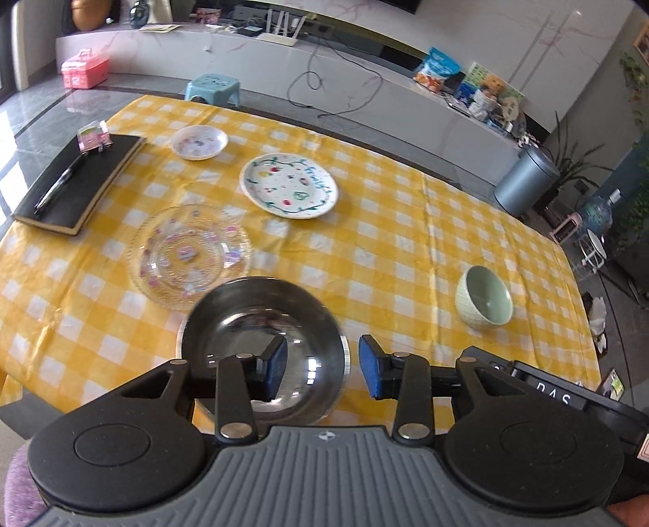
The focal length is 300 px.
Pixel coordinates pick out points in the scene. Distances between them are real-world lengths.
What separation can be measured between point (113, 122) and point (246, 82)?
3.791 feet

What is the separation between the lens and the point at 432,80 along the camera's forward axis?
1.355 m

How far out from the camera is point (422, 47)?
4.153 feet

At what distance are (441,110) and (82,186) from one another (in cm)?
157.7

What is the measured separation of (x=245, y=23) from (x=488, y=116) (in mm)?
1471

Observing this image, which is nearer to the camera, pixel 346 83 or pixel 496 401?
pixel 496 401

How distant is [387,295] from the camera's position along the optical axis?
15.34 inches

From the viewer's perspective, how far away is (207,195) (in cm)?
39.1

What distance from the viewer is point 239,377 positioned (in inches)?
3.32

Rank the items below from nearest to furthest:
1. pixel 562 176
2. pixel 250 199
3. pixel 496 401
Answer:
pixel 496 401
pixel 250 199
pixel 562 176

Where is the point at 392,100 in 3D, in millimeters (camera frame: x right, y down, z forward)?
(344, -872, 1346)

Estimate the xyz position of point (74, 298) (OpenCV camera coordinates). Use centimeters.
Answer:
(-28.3, 3.1, 25.3)

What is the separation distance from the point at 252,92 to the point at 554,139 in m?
1.927

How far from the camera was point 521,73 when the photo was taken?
3.973 ft

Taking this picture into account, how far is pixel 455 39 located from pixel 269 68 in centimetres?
102.2

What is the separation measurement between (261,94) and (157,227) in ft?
4.536

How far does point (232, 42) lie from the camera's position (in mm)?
1154

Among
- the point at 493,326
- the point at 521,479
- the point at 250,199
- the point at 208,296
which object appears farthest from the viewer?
the point at 250,199

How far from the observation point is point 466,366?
9.1cm

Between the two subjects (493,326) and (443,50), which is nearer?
(493,326)

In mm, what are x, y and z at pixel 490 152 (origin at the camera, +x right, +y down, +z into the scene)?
(952, -685, 1463)

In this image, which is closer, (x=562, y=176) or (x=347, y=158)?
(x=347, y=158)

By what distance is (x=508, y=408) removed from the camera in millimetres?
61
